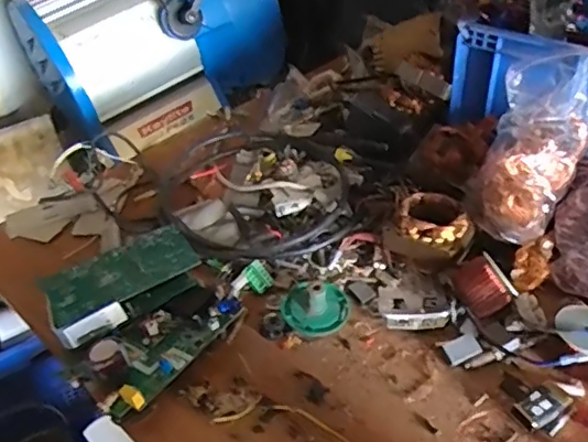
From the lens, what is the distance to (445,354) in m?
0.57

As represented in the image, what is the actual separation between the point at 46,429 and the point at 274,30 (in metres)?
0.91

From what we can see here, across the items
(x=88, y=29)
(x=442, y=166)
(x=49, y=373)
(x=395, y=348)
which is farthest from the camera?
(x=49, y=373)

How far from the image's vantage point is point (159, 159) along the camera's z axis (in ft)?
2.85

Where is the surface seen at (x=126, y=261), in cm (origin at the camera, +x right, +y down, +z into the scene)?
(-17.3, 4.2, 63.1)

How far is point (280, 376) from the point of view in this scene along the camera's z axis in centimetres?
56.3

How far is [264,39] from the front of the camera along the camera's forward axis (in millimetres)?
1170

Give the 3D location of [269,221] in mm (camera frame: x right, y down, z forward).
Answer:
(-30, 0, 731)

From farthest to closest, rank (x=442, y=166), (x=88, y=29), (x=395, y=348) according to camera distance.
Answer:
1. (x=88, y=29)
2. (x=442, y=166)
3. (x=395, y=348)

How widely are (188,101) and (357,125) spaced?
467 mm

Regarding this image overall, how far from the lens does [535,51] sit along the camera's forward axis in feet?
2.17

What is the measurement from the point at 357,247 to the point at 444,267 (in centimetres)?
9.7

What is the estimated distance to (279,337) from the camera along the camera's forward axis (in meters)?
0.60

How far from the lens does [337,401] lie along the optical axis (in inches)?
21.25

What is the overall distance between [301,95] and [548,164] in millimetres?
443

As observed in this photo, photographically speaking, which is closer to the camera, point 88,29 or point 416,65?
point 416,65

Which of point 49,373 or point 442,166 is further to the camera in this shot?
point 49,373

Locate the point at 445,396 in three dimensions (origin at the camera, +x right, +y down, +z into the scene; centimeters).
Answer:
(13.3, 15.4, 53.9)

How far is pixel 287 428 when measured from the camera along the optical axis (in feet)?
1.72

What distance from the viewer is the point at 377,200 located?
732 mm

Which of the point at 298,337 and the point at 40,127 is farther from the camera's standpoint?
the point at 40,127

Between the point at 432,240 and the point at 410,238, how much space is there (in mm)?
22

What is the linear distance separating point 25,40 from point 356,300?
805 millimetres
